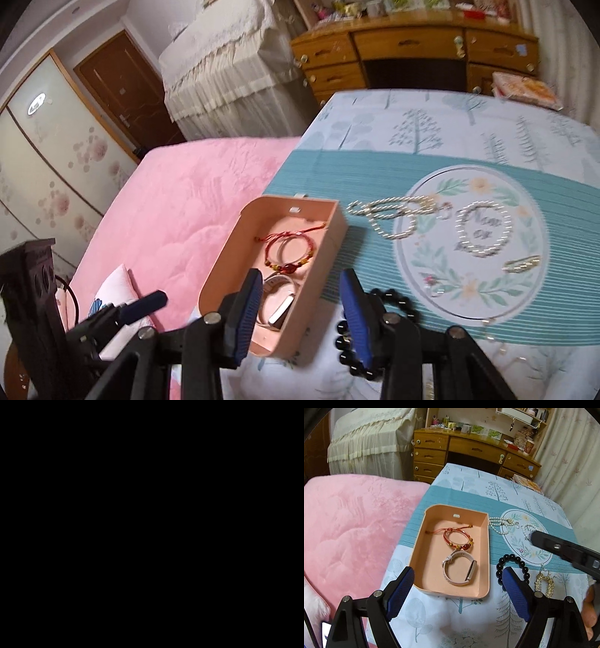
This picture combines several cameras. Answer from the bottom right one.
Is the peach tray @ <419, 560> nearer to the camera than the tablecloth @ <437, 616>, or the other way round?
The tablecloth sits closer.
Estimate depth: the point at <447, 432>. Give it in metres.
Depth: 0.850 m.
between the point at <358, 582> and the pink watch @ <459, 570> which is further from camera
The point at <358, 582>, by depth.
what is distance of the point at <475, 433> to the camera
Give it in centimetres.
Around 112.8 cm.
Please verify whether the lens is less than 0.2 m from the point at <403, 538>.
No.
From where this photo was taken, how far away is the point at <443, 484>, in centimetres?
Depth: 40.0 cm.
